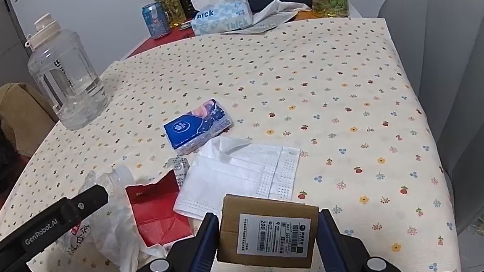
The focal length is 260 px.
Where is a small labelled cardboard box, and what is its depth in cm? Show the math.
Location: (261, 232)
Edge pixels: (263, 266), (272, 199)
Span in the image = √((272 − 263)² + (266 − 199)²) = 68 px
Physical span ≈ 3.1 cm
Depth = focal length × physical span / span in the image = 260 × 3.1 / 68 = 11.9 cm
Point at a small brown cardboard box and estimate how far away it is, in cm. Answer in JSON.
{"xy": [236, 206], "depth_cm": 11.2}
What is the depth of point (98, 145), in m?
0.341
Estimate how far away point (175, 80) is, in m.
0.426
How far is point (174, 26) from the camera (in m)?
0.752
